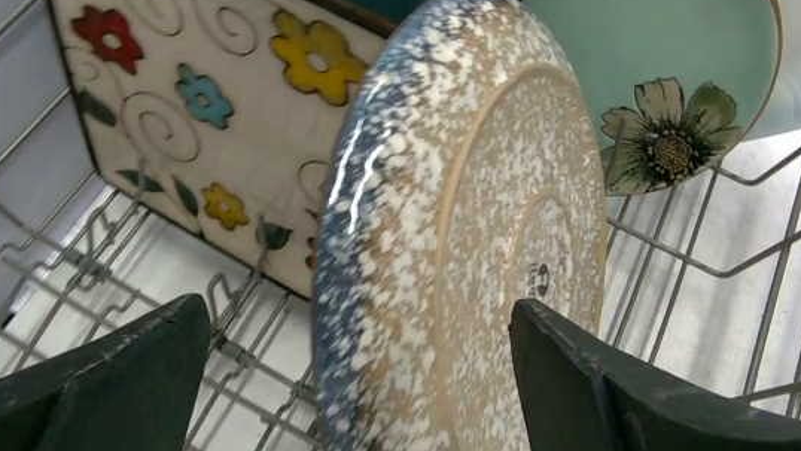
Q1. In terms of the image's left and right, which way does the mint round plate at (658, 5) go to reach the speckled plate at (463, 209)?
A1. left

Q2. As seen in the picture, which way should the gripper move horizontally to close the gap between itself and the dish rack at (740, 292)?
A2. right

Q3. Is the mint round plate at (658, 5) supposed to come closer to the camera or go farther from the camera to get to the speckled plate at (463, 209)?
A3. closer

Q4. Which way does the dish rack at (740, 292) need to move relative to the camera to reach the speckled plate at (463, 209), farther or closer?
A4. closer

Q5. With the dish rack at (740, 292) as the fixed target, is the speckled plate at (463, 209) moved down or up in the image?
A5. down

